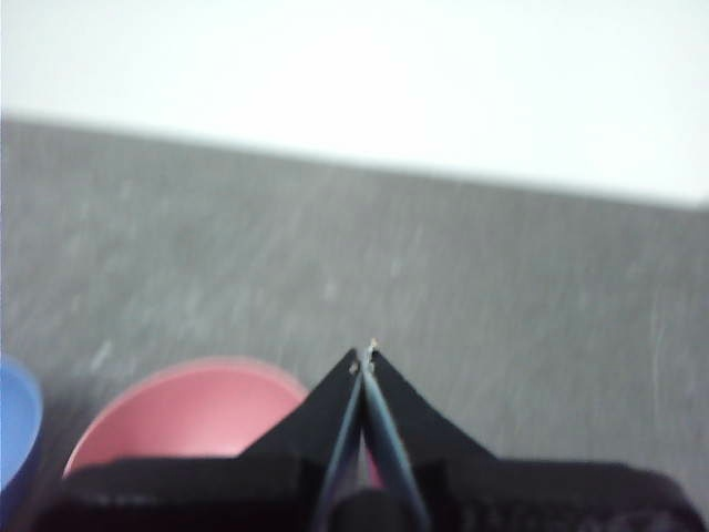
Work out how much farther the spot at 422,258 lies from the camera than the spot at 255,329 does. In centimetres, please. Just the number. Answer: 11.6
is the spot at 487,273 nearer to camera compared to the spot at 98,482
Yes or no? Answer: No.
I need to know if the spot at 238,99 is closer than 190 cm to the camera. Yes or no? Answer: Yes.
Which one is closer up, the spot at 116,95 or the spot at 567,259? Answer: spot at 567,259
